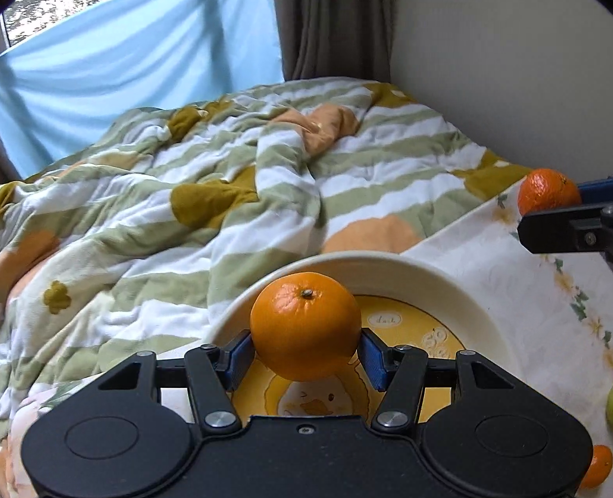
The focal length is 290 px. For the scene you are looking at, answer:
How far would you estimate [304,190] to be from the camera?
1.649 feet

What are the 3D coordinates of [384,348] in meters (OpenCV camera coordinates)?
(0.031, 0.038, 0.106)

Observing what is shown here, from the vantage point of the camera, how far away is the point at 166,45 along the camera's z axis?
2.812ft

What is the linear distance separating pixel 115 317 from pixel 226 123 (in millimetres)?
584

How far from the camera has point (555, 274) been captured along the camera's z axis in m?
0.20

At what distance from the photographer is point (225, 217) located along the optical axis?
0.47 meters

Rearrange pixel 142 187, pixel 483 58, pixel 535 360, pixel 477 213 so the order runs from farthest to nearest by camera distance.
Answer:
pixel 483 58
pixel 142 187
pixel 477 213
pixel 535 360

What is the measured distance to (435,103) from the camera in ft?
2.98

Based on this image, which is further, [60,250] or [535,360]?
[60,250]

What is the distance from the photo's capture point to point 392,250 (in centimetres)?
39.6

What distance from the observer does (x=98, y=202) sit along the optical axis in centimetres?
54.7

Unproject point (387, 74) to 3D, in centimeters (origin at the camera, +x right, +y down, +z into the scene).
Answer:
(34.6, -76.4, 106.7)

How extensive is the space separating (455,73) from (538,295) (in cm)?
88.6

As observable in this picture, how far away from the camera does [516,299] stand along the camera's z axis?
19.4cm

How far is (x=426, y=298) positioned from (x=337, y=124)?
61.2 cm

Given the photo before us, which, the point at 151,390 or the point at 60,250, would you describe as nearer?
the point at 151,390

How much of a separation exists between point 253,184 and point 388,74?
947mm

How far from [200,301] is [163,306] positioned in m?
0.06

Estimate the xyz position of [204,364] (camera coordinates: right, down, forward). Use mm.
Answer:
(-34, 38, 87)

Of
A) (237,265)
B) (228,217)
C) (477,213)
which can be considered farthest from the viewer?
(228,217)

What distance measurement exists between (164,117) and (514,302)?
1.00 metres

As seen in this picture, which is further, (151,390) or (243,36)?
(243,36)

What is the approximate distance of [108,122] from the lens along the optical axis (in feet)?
3.09
